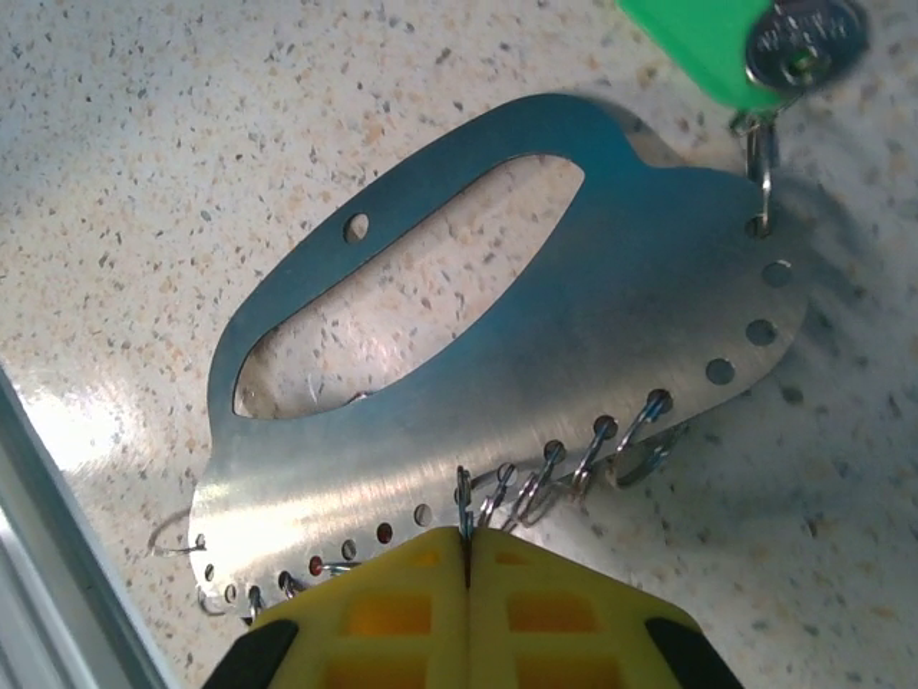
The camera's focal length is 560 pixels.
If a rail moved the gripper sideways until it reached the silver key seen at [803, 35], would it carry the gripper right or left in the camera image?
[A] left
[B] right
[B] right
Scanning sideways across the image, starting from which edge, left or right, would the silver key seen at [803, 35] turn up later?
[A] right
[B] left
[B] left
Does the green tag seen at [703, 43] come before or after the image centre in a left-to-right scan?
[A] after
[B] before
[A] after
